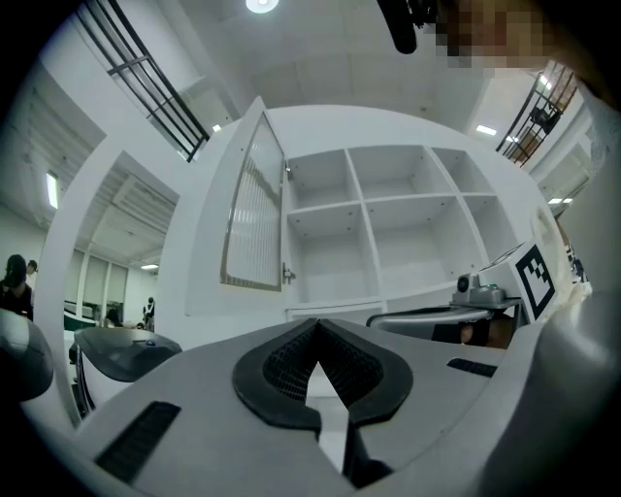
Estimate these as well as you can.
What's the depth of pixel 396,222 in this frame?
about 607 mm
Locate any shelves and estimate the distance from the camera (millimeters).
388,224, 626 mm
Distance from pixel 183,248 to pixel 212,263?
about 1104 mm
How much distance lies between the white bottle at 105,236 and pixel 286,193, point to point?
not in the image
